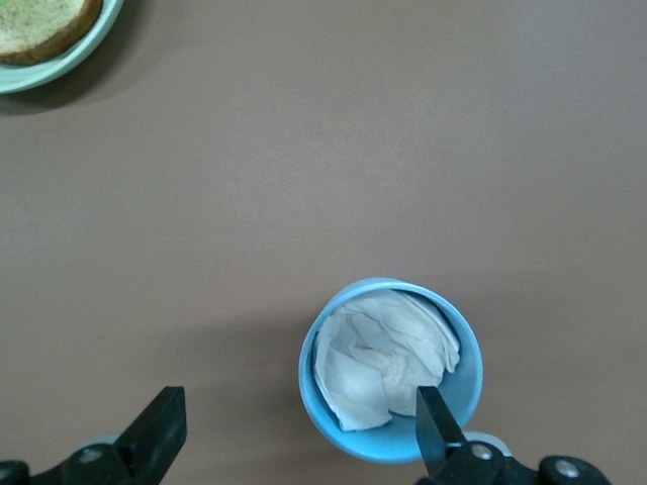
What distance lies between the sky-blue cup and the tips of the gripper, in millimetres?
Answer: Approximately 51 millimeters.
